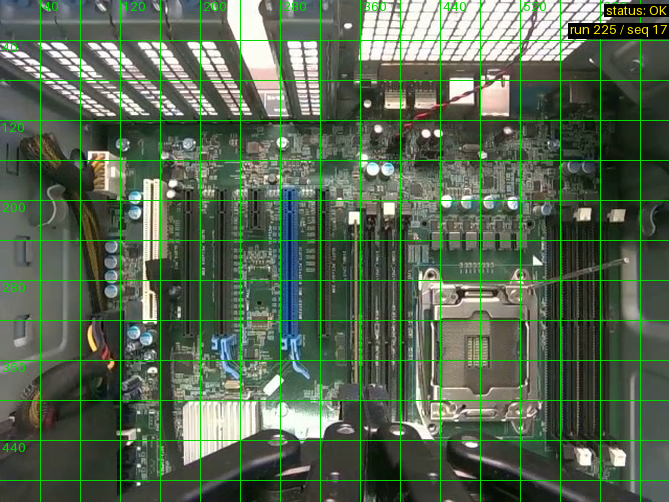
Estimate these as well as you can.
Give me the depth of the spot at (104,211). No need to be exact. 252 millimeters
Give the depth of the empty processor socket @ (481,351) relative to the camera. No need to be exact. 256 millimeters
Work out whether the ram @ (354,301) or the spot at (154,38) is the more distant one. the ram @ (354,301)
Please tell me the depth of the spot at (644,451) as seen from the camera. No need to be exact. 243 millimeters
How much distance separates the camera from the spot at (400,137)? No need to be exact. 241 millimeters
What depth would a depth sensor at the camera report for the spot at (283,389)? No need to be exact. 257 millimeters
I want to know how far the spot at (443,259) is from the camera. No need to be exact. 259 millimeters
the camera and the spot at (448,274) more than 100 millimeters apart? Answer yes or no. yes
